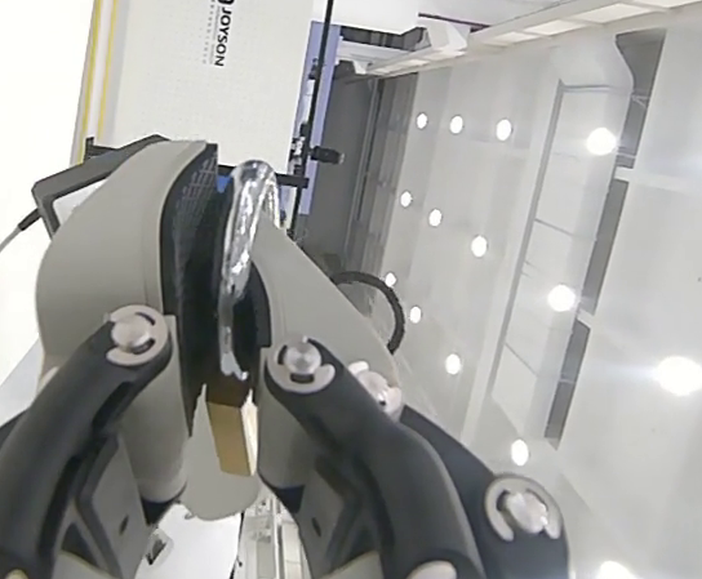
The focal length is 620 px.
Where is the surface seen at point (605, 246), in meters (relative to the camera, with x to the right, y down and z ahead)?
(2.129, -0.376, 5.654)

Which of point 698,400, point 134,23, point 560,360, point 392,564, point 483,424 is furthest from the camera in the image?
point 483,424

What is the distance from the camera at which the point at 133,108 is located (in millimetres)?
2790

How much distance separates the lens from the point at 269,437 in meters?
0.097

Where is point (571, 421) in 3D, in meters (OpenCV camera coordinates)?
(1.826, 1.090, 5.778)

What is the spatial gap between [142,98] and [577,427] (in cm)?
457.2

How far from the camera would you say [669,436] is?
16.856 feet

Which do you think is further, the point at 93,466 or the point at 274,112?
the point at 274,112

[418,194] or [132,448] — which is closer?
[132,448]

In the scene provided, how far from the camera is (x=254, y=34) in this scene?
2714mm

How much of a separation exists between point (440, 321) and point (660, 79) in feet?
10.102

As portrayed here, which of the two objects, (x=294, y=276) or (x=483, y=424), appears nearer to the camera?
(x=294, y=276)

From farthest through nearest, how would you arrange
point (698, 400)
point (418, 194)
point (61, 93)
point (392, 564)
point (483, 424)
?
point (418, 194) → point (483, 424) → point (698, 400) → point (61, 93) → point (392, 564)

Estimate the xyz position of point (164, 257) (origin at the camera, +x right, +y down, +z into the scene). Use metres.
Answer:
(-0.032, -0.005, 0.103)

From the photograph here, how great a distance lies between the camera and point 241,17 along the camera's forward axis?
8.802 ft

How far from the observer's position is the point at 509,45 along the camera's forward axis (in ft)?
20.928

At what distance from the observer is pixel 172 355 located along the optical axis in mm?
93

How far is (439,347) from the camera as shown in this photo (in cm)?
697.7

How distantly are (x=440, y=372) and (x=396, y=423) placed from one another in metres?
6.921

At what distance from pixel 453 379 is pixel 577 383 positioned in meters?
1.292

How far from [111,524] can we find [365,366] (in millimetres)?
44

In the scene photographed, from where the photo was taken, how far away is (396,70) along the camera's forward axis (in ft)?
24.244

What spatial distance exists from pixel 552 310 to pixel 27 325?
5.805m
